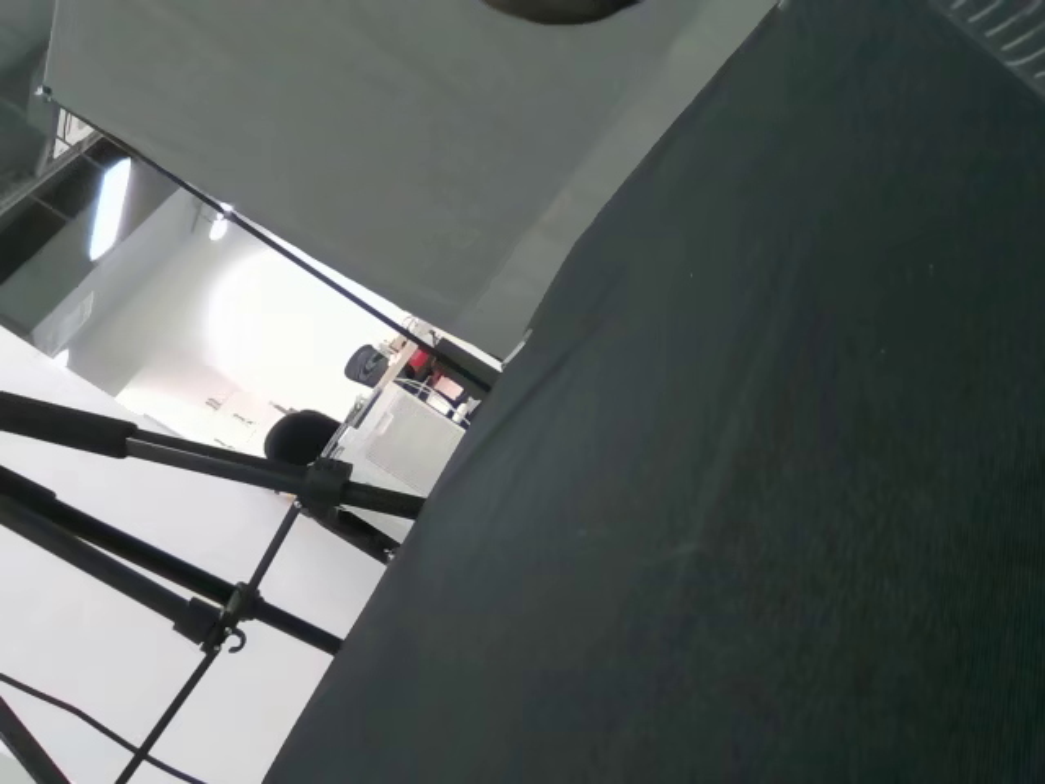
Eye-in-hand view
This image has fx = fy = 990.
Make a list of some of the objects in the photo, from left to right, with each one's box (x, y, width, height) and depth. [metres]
1. black tripod: [0, 392, 425, 392]; 0.822 m
2. gray fabric backdrop: [46, 0, 726, 354]; 2.109 m
3. fluorescent ceiling light: [88, 158, 43, 103]; 7.158 m

